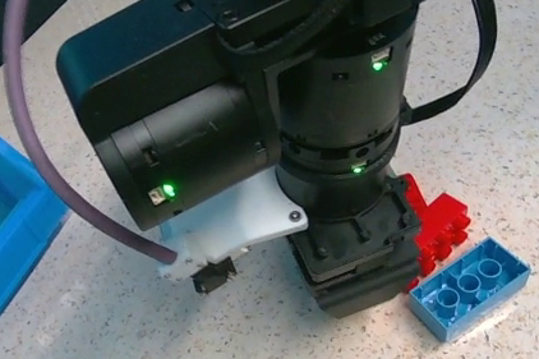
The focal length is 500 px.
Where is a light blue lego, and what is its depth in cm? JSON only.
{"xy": [466, 290], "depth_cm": 29.2}
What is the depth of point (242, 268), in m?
0.371
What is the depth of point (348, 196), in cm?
23.3
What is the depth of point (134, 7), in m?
0.164
